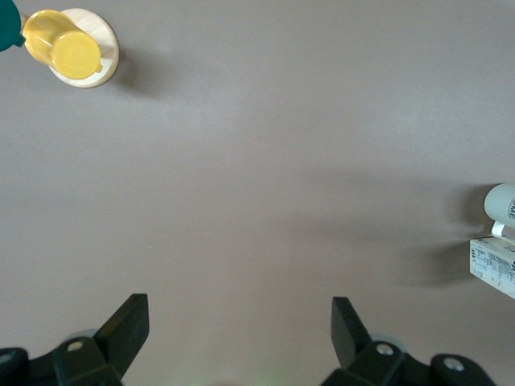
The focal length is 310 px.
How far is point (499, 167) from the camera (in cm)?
58.2
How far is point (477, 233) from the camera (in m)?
0.607
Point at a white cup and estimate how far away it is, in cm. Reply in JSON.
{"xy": [500, 201], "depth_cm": 55.5}
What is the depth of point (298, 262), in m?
0.625
